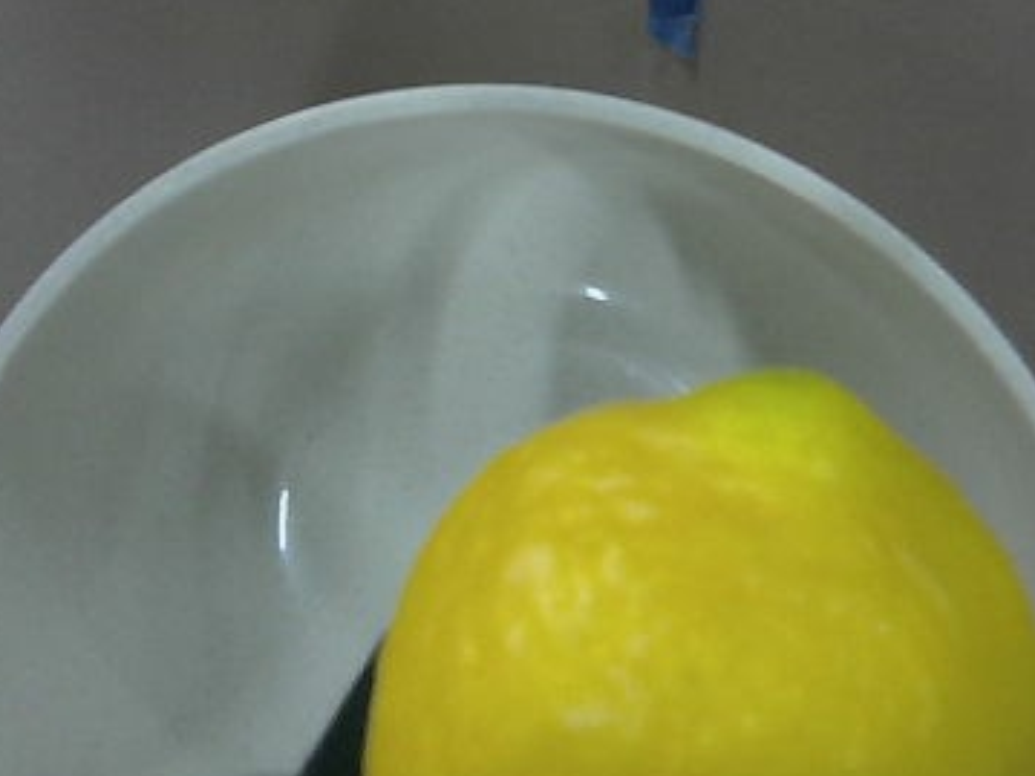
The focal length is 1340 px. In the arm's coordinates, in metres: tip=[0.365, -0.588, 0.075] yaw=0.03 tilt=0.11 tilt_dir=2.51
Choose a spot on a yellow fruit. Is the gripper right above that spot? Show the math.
Yellow fruit: at (725, 656)
Where the gripper would land: (693, 511)
Error right in the image ≈ 0.005 m
Error up in the image ≈ 0.021 m, after correcting for the viewing angle (in raw pixels, the point is below the landing spot)
Image right, in the arm's axes = (cos(yaw), sin(yaw)) = (cos(0.03), sin(0.03)) = (1.000, 0.030)
Image up, in the arm's axes = (-sin(yaw), cos(yaw)) = (-0.030, 1.000)
Move = error right * image right + error up * image up = 0.005 * (1.000, 0.030) + 0.021 * (-0.030, 1.000) = (0.004, 0.021) m
Goal = tip + move = (0.365, -0.588) + (0.004, 0.021) = (0.369, -0.567) m
Length of the move = sqrt(0.004^2 + 0.021^2) = 0.021 m
Lined up (within 0.02 m)? 0.021 >= 0.02, so no
